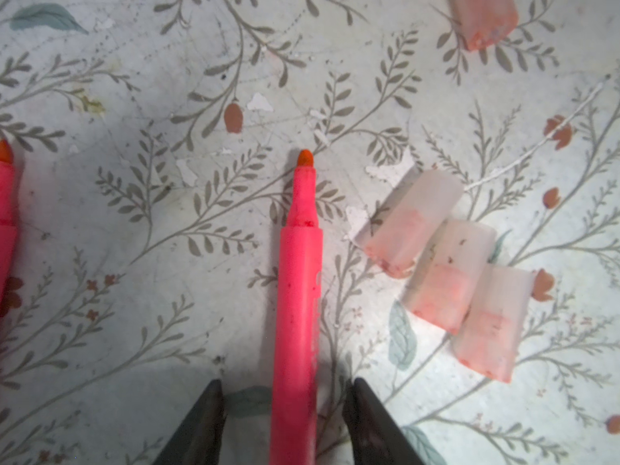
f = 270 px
- For someone facing the lens head-on, which arm, left or right, could reach the translucent pale-pink pen cap seen at (487, 339) without crossing their body?
= left
- If this photo were mirrored horizontally, which would appear on the left, the pink pen seen at (294, 415) or the translucent pale-pink pen cap seen at (487, 339)?
= the translucent pale-pink pen cap
